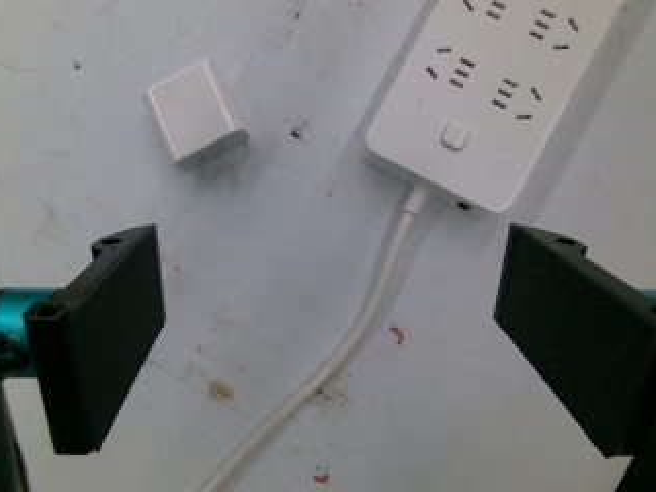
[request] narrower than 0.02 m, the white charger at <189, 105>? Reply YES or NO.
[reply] NO
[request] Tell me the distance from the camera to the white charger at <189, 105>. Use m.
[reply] 0.254 m
